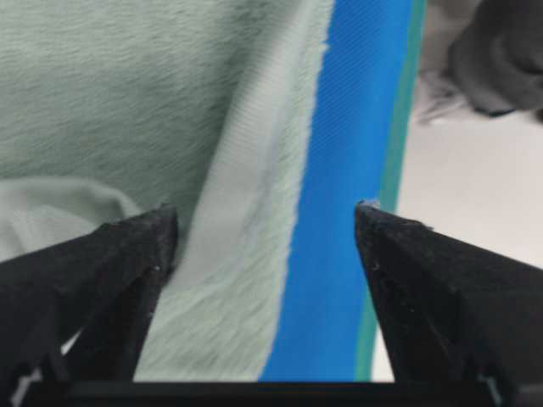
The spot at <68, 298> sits 9.5 centimetres from the camera.
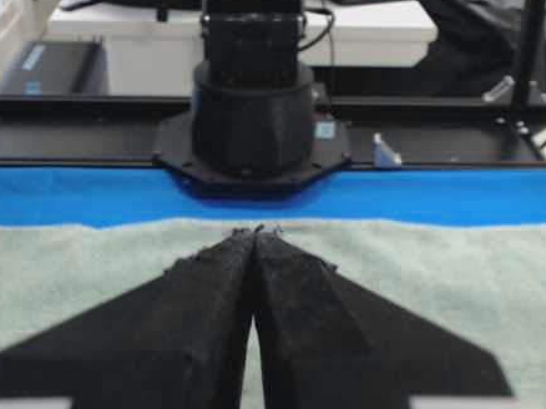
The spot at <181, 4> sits 119.1 centimetres from the camera.
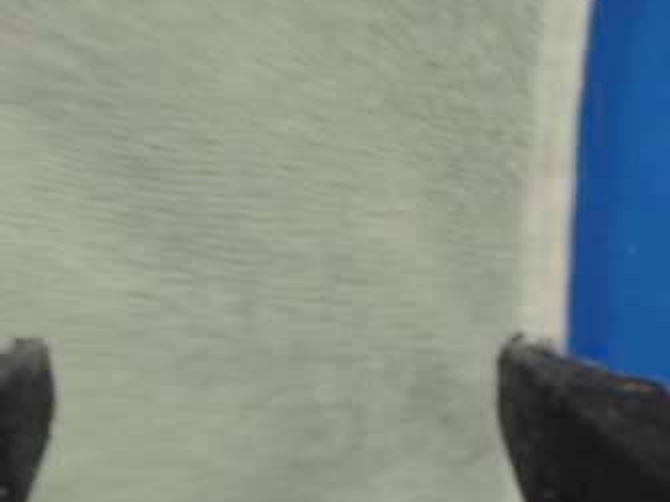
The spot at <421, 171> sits 25.5 centimetres from the camera.
